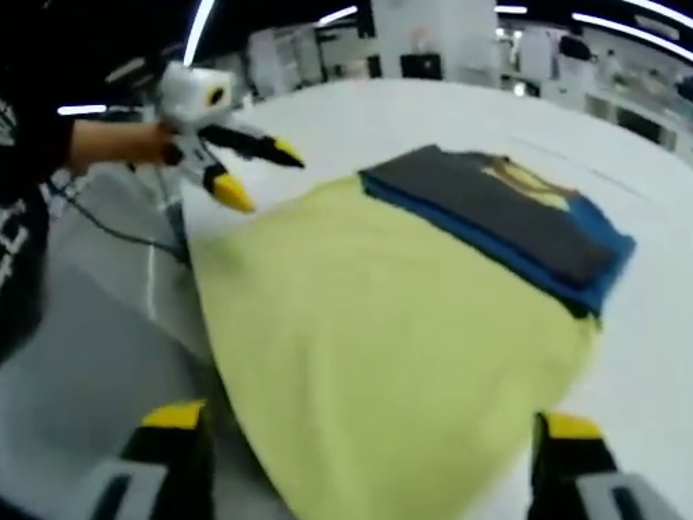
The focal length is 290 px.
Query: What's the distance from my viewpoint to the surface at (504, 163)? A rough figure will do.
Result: 36 centimeters.
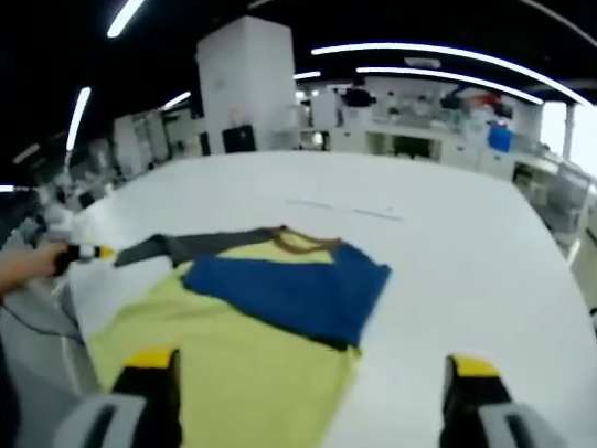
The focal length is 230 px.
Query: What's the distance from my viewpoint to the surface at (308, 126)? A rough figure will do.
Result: 262 centimeters.
